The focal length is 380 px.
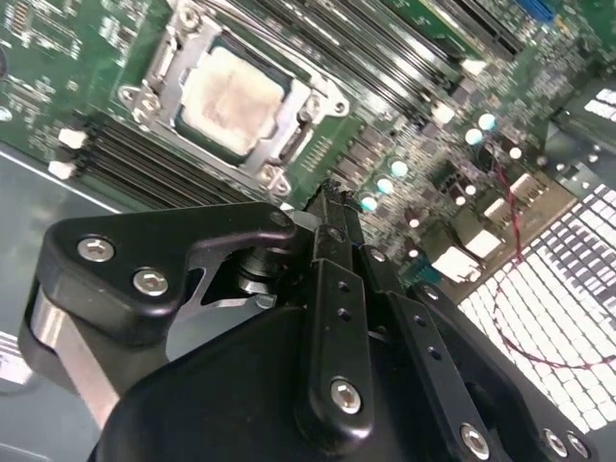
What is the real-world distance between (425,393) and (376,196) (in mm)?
162

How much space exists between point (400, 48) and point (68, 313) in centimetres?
17.5

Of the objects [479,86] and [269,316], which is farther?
[479,86]

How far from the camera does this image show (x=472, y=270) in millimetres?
216

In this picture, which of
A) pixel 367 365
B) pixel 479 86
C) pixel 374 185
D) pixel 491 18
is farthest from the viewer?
pixel 374 185

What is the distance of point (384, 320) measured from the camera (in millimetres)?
97

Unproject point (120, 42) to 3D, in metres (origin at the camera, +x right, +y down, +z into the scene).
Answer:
(-0.089, -0.090, 0.182)

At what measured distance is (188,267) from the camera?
7.9cm

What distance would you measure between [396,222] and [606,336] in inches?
4.58

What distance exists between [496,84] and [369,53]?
6.7cm

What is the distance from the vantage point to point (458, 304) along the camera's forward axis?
22.1cm

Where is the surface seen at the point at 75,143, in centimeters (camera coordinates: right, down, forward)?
(-11.6, -4.3, 19.1)

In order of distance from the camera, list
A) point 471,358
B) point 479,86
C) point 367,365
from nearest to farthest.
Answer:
point 367,365
point 471,358
point 479,86

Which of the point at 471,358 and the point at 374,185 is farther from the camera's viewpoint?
the point at 374,185

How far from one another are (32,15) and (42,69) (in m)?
0.024

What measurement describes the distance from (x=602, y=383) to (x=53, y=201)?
0.891 ft

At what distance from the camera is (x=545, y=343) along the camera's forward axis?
16.6 cm

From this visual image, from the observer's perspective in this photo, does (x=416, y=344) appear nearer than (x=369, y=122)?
Yes

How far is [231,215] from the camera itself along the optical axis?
0.101 metres

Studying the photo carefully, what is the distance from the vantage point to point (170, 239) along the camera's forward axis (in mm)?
82

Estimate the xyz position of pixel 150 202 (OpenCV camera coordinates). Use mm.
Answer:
(-92, -16, 226)

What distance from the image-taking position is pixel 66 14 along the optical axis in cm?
17.5

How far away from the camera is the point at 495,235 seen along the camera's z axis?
206 millimetres
